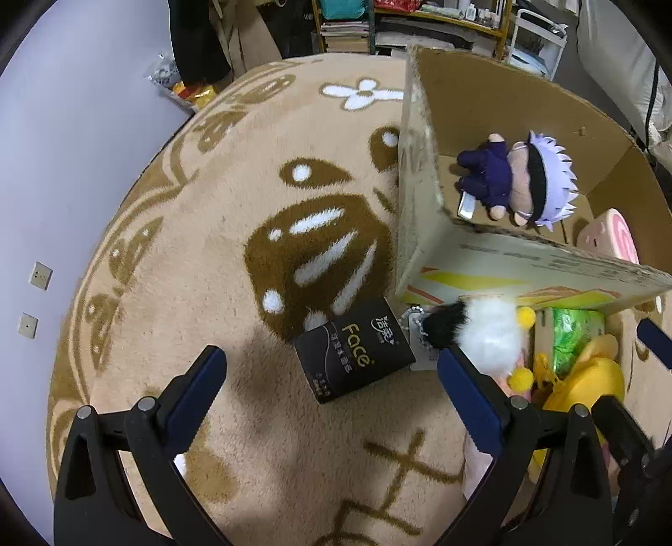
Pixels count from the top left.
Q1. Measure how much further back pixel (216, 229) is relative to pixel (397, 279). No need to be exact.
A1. 3 cm

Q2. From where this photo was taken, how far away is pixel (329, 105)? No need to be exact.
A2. 25 cm

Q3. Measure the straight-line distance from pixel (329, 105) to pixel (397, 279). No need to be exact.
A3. 22 cm

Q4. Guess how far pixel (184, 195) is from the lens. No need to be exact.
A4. 23 cm

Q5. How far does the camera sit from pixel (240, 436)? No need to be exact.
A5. 15 cm

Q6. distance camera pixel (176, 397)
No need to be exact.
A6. 7 cm

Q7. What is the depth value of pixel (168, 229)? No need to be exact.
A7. 21 cm

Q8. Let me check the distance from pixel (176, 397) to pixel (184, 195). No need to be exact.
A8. 22 cm

